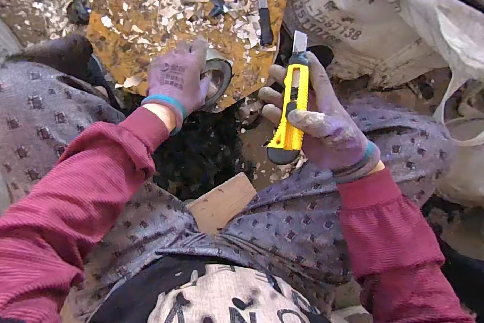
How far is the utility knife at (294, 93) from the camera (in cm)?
35.5
